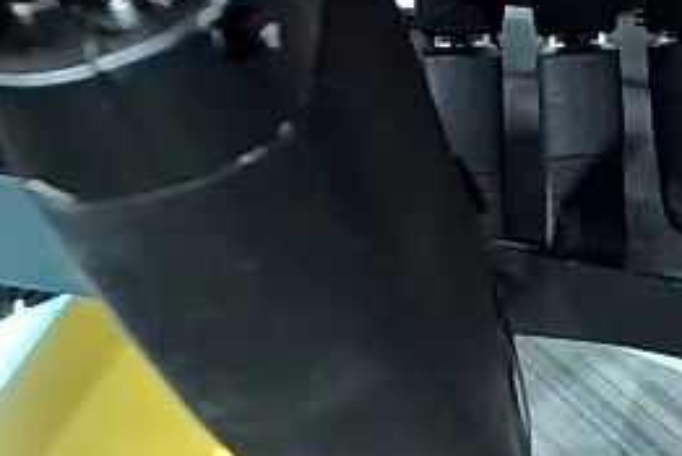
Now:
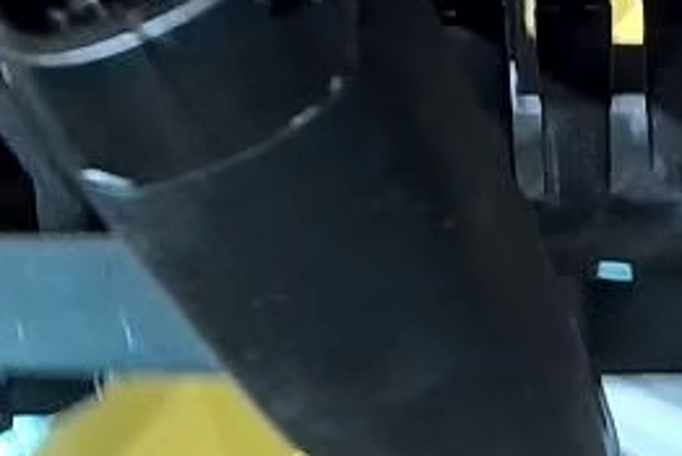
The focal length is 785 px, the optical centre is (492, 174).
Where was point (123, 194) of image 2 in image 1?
on the gripper
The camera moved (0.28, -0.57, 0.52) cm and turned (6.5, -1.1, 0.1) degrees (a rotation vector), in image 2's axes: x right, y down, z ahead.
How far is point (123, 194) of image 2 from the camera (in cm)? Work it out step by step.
Same point in image 1: it moves with the camera, so can't triangulate
Estimated depth ≈ 6.0 cm
